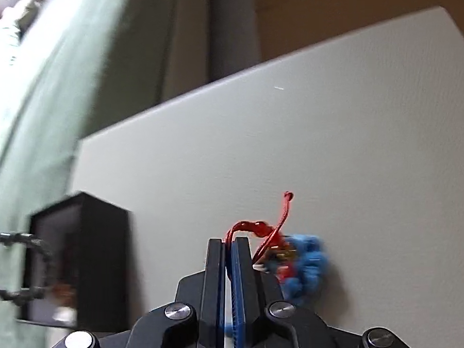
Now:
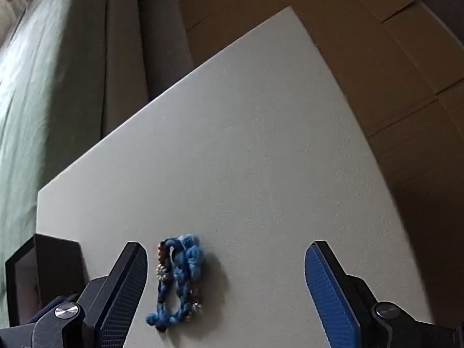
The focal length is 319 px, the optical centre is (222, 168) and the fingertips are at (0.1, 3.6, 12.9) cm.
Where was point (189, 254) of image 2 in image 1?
[310, 261]
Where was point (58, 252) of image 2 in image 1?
[108, 220]
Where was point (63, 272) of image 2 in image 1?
[107, 246]
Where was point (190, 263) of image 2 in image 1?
[309, 272]
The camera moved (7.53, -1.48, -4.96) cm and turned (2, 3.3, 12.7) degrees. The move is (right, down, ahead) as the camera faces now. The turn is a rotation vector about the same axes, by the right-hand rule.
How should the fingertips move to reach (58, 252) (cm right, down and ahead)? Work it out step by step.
Same point in image 1: (108, 220)
Lens distortion: too large to triangulate
Depth ≈ 30.1 cm
Right of the camera ≈ -17.6 cm
Down from the camera ≈ 9.1 cm
From the fingertips = (right, down, depth) − fingertips = (-17.6, 9.1, 30.1) − (0.1, 3.6, 12.9) = (-17.7, 5.5, 17.2) cm
Between the fingers? no
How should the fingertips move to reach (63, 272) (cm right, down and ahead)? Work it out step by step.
Same point in image 1: (107, 246)
Lens distortion: too large to triangulate
Depth ≈ 29.3 cm
Right of the camera ≈ -16.8 cm
Down from the camera ≈ 11.1 cm
From the fingertips = (right, down, depth) − fingertips = (-16.8, 11.1, 29.3) − (0.1, 3.6, 12.9) = (-16.9, 7.5, 16.4) cm
Between the fingers? no
